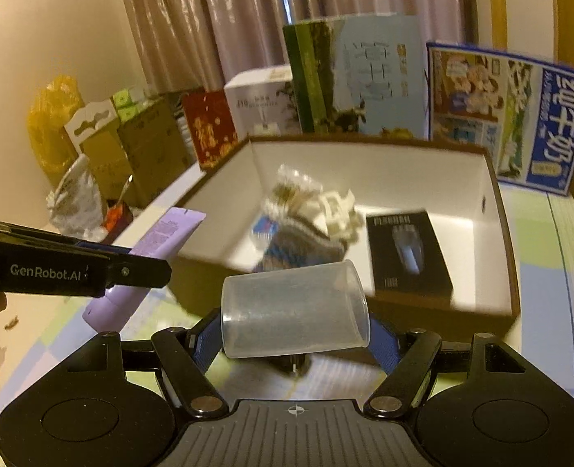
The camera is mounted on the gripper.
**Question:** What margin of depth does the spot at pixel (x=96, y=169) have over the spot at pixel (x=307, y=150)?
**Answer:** 26.3 inches

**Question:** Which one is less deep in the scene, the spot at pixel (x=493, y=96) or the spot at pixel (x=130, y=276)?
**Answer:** the spot at pixel (x=130, y=276)

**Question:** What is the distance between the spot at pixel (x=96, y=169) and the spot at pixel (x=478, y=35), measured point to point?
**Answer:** 65.7 inches

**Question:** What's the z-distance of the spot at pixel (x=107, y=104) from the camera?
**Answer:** 49.8 inches

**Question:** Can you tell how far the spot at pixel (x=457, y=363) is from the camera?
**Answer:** 3.0 inches

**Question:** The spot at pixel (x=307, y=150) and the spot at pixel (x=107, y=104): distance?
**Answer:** 54.3 inches

